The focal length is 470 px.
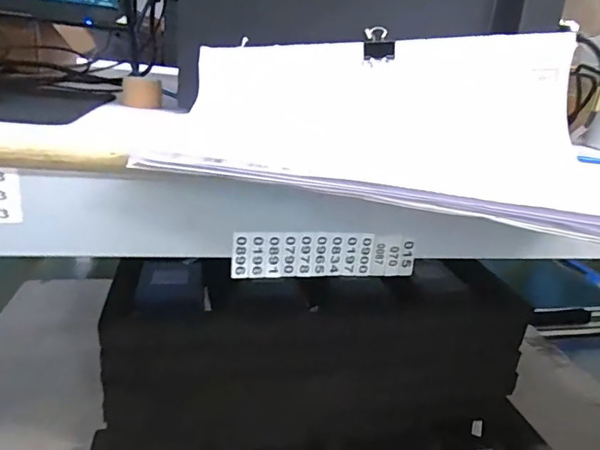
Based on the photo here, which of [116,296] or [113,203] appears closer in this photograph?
[113,203]

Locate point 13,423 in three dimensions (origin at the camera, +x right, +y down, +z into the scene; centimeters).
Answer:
(-33.2, 23.1, 57.5)

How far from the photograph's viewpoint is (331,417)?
541mm

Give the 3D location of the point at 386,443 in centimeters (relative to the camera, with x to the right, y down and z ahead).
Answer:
(9.8, 24.5, 52.8)

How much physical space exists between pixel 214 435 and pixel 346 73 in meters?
0.37

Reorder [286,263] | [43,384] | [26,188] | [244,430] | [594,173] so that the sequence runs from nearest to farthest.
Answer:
[26,188] → [286,263] → [594,173] → [244,430] → [43,384]

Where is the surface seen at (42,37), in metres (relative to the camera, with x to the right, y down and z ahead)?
(-0.326, -0.239, 0.626)

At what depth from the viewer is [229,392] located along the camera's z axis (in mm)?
509

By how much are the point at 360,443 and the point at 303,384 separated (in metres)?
0.09

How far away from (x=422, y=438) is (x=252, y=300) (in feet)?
0.82

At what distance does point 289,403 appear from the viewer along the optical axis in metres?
0.53

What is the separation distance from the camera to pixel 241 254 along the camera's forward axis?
11.43 inches

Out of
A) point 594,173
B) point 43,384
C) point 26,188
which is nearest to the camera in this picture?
point 26,188

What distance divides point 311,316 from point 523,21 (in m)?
0.38

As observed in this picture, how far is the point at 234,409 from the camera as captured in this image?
1.652 feet

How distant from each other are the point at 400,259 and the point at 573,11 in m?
0.49

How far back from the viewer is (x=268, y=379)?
1.741ft

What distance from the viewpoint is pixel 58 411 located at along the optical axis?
59.5 centimetres

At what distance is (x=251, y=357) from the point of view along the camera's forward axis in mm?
530

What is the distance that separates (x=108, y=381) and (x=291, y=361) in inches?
7.55

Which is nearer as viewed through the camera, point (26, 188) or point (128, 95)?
point (26, 188)

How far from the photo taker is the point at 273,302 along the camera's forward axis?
0.57 m

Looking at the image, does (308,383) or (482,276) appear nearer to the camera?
(308,383)
